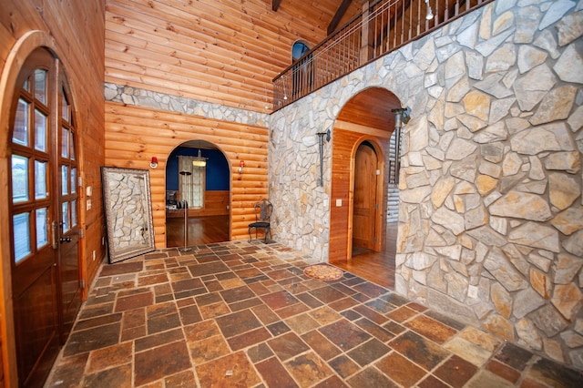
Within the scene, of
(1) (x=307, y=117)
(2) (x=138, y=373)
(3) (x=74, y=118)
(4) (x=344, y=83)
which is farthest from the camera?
(1) (x=307, y=117)

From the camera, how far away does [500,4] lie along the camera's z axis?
212 cm

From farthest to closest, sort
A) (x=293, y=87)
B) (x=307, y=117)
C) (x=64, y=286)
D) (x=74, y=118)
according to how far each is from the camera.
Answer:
(x=293, y=87)
(x=307, y=117)
(x=74, y=118)
(x=64, y=286)

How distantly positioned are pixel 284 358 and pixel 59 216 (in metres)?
2.16

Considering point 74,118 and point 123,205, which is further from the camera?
point 123,205

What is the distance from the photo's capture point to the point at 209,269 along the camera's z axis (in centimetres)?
385

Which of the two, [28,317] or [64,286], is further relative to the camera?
[64,286]

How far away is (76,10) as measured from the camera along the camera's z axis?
2.47m

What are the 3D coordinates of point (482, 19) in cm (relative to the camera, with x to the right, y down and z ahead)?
(183, -167, 225)

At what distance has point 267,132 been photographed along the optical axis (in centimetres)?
619

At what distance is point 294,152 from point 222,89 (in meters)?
2.40

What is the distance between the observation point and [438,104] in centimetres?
261

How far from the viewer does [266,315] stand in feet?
8.27

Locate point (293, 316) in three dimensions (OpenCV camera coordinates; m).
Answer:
(0.02, 1.31, 2.51)

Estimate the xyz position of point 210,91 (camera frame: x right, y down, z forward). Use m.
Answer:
(-1.88, -2.40, 5.48)

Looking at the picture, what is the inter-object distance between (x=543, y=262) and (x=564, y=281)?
167 millimetres

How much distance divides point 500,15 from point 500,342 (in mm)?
2962

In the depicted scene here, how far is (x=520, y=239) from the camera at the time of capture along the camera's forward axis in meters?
2.05

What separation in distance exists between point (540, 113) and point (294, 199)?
383 cm

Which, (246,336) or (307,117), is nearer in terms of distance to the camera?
(246,336)

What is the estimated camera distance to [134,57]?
4688 mm

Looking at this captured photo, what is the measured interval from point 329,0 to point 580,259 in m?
8.22

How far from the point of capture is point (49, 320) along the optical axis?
5.72 ft
